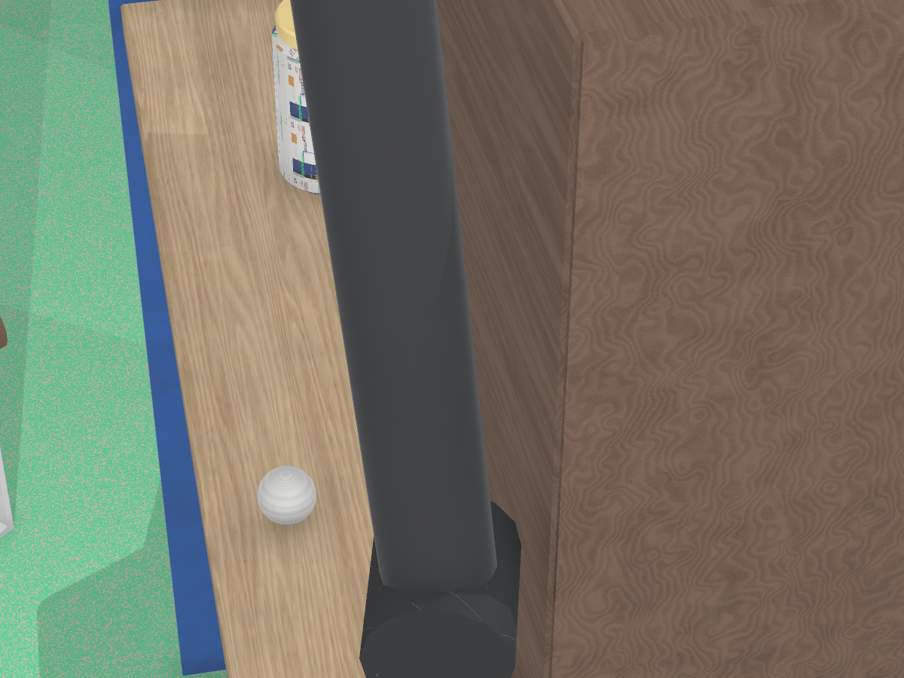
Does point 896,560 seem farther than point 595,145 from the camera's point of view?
Yes

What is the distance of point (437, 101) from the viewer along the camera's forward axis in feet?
3.404

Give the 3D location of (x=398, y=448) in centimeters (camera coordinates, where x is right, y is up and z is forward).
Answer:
(-2.7, -5.5, 115.7)

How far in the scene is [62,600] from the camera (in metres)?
2.729

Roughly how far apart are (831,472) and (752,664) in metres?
0.159

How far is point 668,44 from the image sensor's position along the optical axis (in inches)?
42.33

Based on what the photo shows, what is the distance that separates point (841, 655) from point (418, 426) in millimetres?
398

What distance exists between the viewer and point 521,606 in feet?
4.570

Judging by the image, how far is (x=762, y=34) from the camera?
1.085m

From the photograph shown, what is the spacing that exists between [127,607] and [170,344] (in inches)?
20.53

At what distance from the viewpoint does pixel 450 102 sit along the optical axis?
1.362 m

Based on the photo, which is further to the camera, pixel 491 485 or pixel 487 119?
pixel 491 485

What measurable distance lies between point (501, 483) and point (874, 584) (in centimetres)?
23.1

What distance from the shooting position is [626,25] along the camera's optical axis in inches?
42.32

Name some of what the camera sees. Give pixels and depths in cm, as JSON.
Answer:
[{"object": "ball", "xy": [286, 495], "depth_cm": 153.9}]

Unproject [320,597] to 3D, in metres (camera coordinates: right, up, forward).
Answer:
(-0.086, -0.170, 1.517)

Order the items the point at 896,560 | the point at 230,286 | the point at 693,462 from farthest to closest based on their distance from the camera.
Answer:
the point at 230,286 > the point at 896,560 > the point at 693,462

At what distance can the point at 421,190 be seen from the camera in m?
1.056
